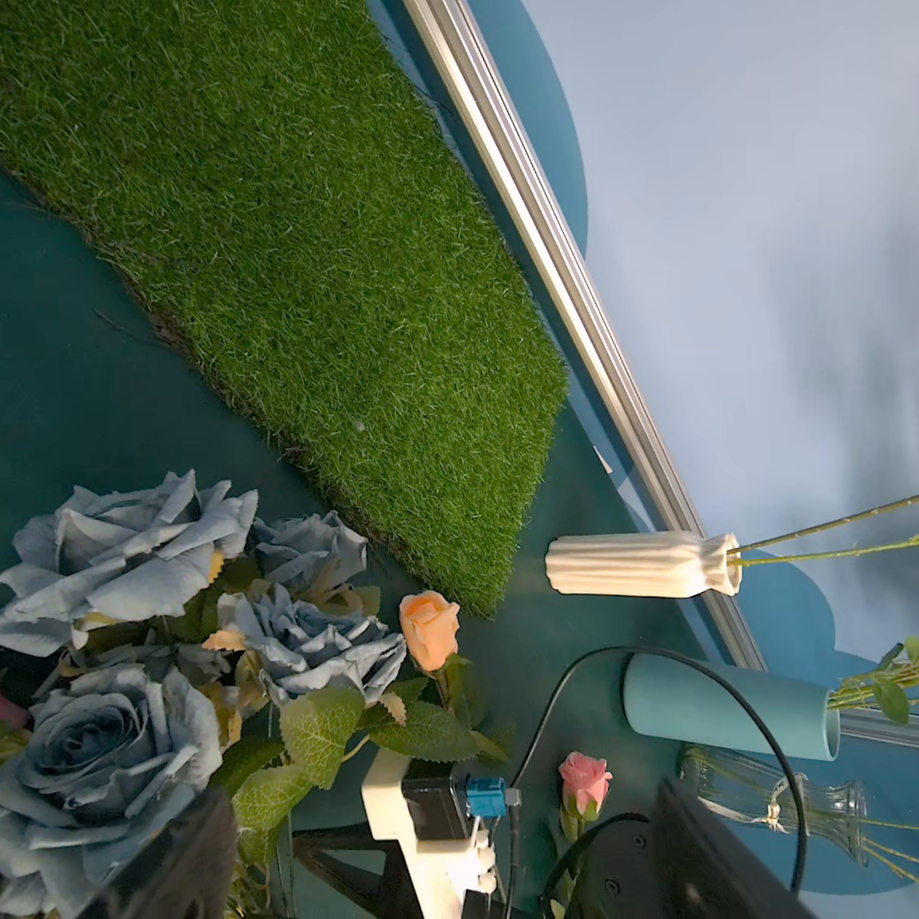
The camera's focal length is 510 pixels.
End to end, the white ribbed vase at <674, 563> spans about 16.9 centimeters.
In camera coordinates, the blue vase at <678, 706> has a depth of 59.3 centimeters.
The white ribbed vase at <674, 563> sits 45.3 centimeters from the camera.
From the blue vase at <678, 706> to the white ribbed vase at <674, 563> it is 23.1 centimeters.
